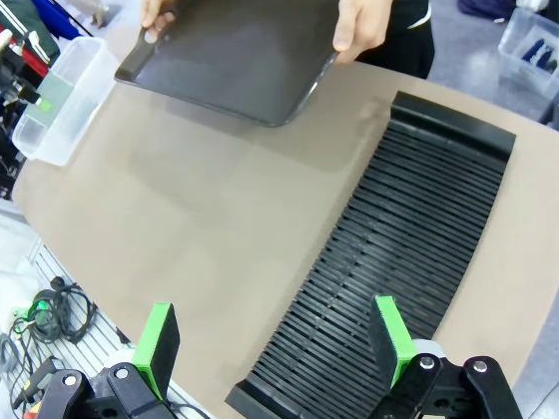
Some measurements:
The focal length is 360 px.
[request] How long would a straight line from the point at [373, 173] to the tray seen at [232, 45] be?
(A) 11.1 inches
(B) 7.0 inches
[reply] A
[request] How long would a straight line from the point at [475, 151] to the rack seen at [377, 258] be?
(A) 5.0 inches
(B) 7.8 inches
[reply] B
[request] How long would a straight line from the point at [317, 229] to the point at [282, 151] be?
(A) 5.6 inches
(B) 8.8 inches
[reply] A
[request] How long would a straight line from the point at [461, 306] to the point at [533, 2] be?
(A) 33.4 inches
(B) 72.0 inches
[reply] B
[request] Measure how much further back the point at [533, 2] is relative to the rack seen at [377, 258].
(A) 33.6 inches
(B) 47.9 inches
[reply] A
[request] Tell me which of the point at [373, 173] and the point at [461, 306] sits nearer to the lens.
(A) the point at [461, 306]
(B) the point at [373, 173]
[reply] A
